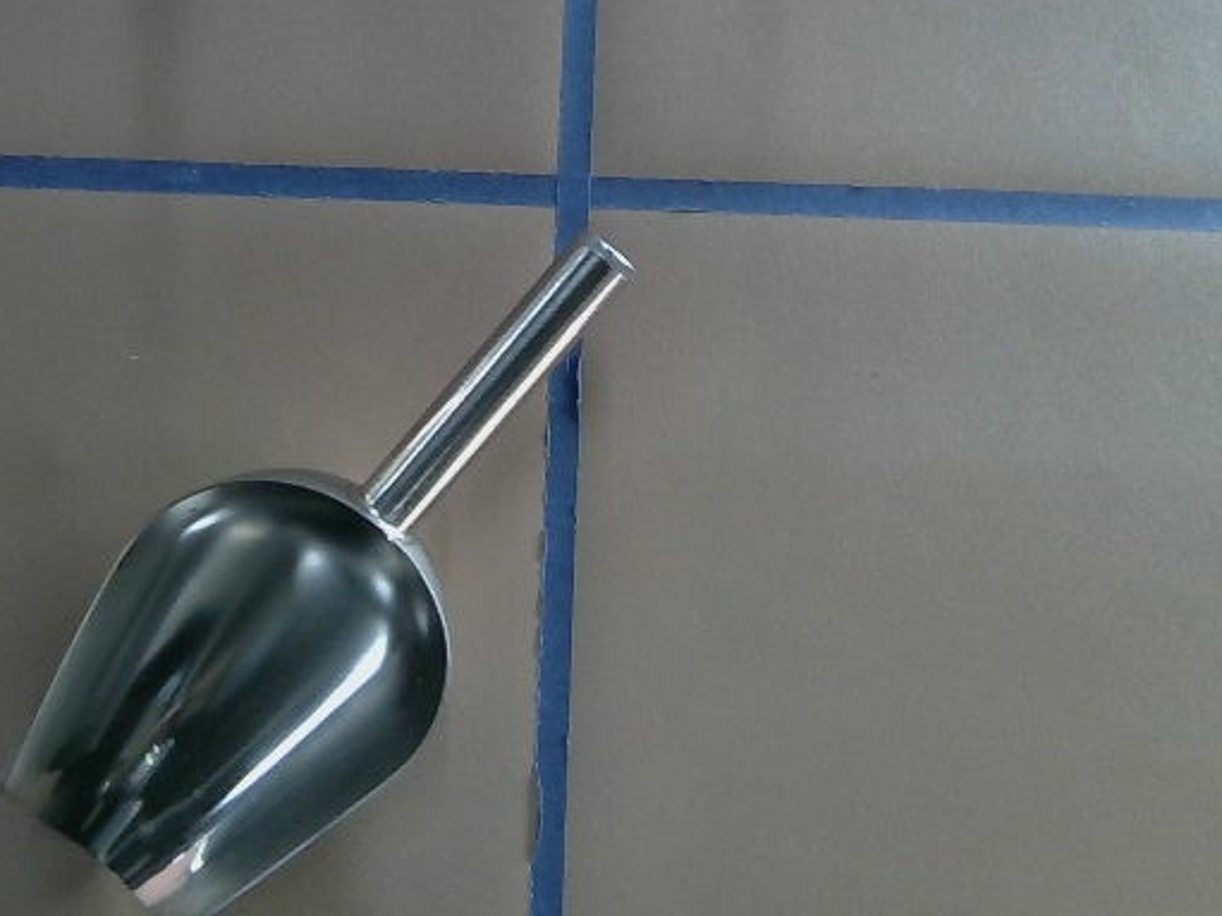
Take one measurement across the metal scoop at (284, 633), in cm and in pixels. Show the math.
True size ≈ 22.9 cm
Edges: (97, 857), (611, 245)
Apparent size = √((611 − 97)² + (857 − 245)²) = 799 px
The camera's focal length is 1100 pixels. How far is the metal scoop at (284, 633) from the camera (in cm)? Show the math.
Depth = focal length × true size ÷ apparent size = 1100 × 22.9 ÷ 799 = 31.5 cm
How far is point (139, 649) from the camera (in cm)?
31.0
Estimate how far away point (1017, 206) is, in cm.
35.2
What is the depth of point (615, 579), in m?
0.350
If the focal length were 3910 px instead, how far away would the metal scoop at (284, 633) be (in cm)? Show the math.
Depth = focal length × true size ÷ apparent size = 3910 × 22.9 ÷ 799 = 112.1 cm
